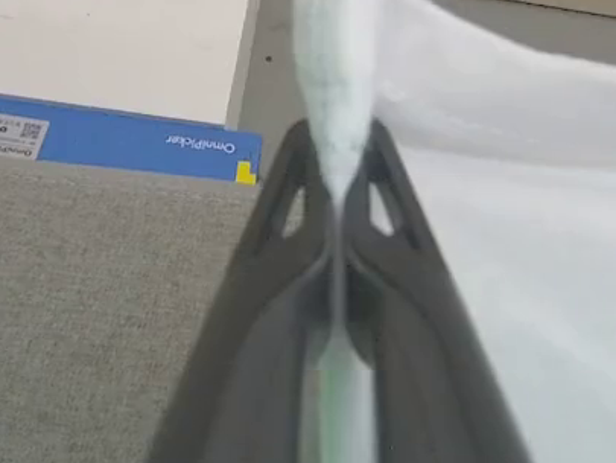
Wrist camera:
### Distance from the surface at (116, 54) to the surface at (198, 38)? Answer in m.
0.061

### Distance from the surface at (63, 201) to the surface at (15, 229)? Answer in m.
0.017

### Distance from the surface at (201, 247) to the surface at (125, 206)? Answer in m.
0.029

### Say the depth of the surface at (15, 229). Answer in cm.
24.1

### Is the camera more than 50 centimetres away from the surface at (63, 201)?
No.

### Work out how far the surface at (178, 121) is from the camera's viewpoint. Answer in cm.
51.7

